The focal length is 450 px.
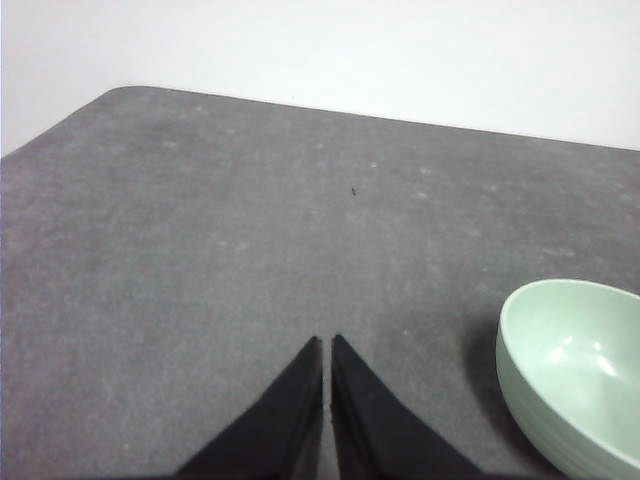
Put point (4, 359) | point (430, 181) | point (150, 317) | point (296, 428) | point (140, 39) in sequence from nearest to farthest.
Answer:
point (296, 428), point (4, 359), point (150, 317), point (430, 181), point (140, 39)

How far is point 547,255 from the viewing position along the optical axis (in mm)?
422

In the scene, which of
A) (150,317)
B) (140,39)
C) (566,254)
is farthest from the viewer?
(140,39)

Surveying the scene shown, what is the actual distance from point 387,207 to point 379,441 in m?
0.396

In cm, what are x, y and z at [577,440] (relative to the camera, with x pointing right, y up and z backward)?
(10.5, -8.4, -19.2)

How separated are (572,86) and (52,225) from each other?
72.1 centimetres

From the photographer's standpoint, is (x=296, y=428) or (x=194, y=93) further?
(x=194, y=93)

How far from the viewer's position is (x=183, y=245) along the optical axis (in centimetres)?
35.6

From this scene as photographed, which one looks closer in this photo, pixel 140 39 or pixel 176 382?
pixel 176 382

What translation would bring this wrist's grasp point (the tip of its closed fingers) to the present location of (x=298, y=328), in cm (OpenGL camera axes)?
(-2.0, -2.8, -17.3)

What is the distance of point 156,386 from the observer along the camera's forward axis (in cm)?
24.5

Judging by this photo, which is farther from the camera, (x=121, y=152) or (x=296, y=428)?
(x=121, y=152)

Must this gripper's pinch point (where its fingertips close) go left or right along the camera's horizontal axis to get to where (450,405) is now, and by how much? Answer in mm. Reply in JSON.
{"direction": "right", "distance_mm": 70}

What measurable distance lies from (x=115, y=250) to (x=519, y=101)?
63.1cm

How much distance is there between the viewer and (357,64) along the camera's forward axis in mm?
677

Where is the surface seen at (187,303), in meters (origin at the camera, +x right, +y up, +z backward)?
(-0.093, -0.042, -0.302)

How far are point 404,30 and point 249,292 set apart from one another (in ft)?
1.652

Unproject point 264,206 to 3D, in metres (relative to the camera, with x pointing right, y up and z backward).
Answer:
(-0.059, 0.032, -0.427)

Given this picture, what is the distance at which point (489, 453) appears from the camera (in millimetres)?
239

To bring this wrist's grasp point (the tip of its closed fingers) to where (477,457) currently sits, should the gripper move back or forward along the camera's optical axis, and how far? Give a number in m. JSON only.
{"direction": "forward", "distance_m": 0.113}

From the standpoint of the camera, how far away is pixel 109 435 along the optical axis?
0.218 metres

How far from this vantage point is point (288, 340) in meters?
0.286

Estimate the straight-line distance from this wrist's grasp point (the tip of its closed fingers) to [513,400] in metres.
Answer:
0.150

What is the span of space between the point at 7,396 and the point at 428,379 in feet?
0.743

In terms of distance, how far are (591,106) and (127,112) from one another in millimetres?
687

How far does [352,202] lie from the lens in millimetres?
458

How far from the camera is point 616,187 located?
59.6 cm
